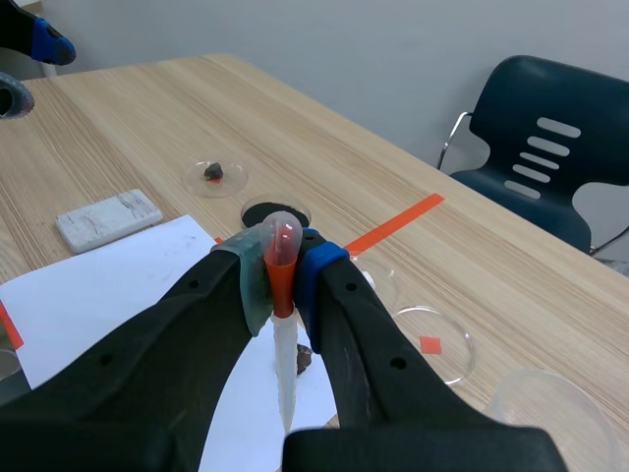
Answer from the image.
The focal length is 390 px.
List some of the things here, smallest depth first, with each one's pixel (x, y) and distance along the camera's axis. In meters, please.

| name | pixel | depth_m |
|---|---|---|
| clear plastic cup | [586, 441] | 0.339 |
| dark rock | [304, 354] | 0.348 |
| white paper sheet | [58, 311] | 0.364 |
| clear petri dish | [441, 340] | 0.398 |
| clear petri dish | [383, 279] | 0.451 |
| clear petri dish | [257, 208] | 0.511 |
| dark rock | [214, 172] | 0.544 |
| clear petri dish | [235, 177] | 0.564 |
| dark green chair | [550, 130] | 1.051 |

